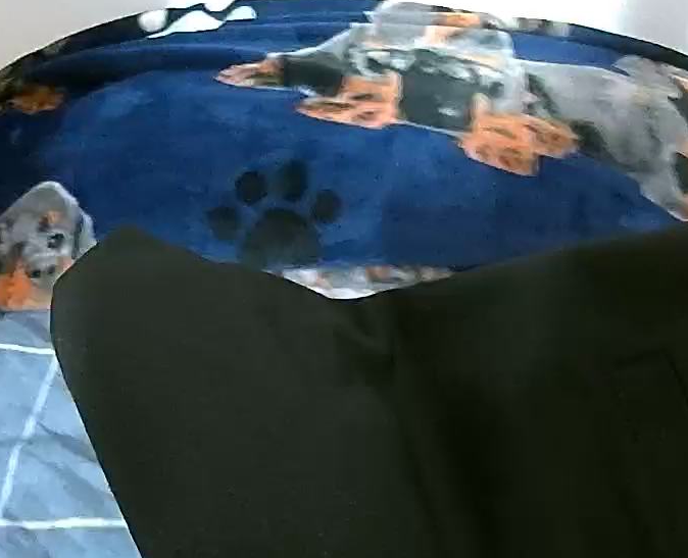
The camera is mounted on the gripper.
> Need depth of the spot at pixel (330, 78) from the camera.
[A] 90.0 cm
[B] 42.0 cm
[B]
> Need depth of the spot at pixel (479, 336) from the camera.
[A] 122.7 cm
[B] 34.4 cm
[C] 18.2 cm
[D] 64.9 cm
[C]
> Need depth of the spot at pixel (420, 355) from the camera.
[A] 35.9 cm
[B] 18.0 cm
[B]
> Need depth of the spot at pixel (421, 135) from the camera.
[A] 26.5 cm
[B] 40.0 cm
[B]
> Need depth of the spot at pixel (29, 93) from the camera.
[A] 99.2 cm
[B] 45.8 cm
[B]
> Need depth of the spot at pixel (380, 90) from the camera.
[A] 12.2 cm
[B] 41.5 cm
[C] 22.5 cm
[B]
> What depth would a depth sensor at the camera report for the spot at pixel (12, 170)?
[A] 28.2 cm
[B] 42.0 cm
[B]
